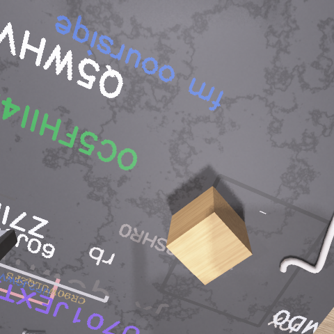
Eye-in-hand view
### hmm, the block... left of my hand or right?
Right.

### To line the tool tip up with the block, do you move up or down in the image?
Down.

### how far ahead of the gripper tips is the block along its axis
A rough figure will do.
About 10 cm.

